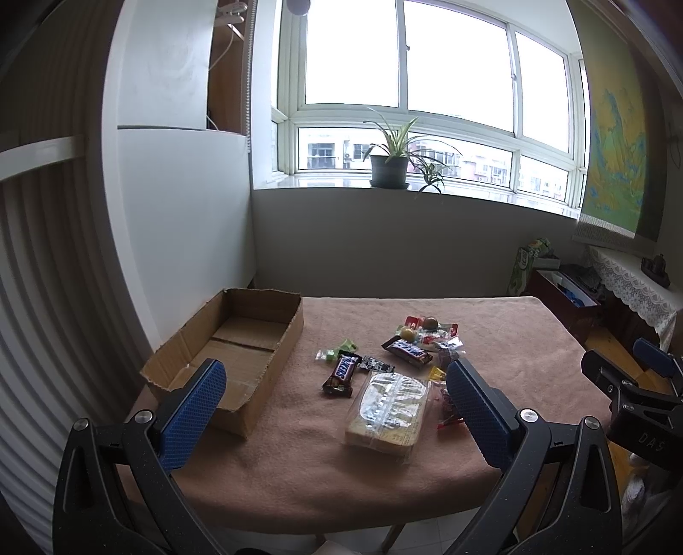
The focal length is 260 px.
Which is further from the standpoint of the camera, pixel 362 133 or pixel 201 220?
pixel 362 133

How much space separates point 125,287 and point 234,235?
19.09 inches

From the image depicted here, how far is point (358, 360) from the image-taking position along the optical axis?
380mm

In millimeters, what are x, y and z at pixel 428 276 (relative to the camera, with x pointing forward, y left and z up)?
(1016, -372, 29)

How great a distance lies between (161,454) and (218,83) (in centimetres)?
102.5

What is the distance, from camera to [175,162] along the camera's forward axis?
1.325 feet

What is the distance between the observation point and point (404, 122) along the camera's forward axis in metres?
1.37

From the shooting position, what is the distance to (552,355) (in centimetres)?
36.5

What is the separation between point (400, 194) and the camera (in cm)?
87.7

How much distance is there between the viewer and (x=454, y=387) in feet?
0.32

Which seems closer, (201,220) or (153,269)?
(153,269)

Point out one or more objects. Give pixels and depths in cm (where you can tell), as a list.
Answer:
- empty brown cardboard box (231, 350): 40.4 cm
- clear plastic cracker pack (387, 412)

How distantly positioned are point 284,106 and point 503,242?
4.642 ft

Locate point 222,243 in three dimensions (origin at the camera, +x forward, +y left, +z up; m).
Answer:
(0.670, 0.315, 0.110)

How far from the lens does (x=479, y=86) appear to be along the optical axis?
4.046 feet

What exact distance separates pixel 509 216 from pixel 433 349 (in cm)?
83.4

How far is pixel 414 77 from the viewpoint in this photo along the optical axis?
1.25m

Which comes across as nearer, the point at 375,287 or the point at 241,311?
the point at 241,311
